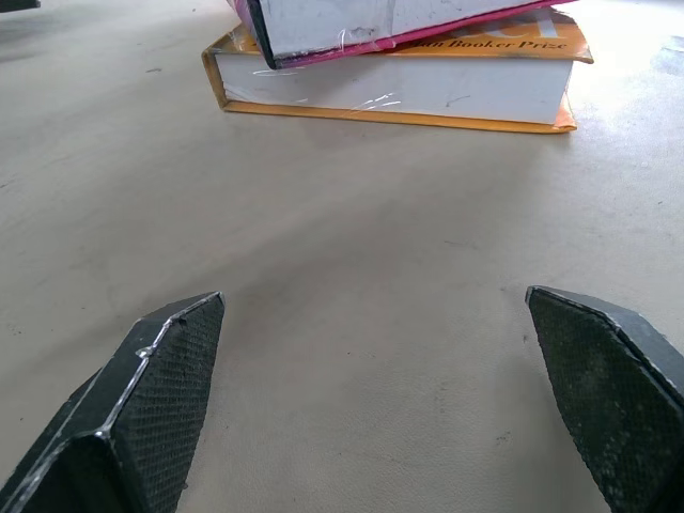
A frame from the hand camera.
The scene depth at the yellow-orange book at pixel (428,90) is 18 cm.
By my estimate, point (152,282) is 13 cm from the camera.
The z-distance from the camera to point (205,177) is 17 cm.
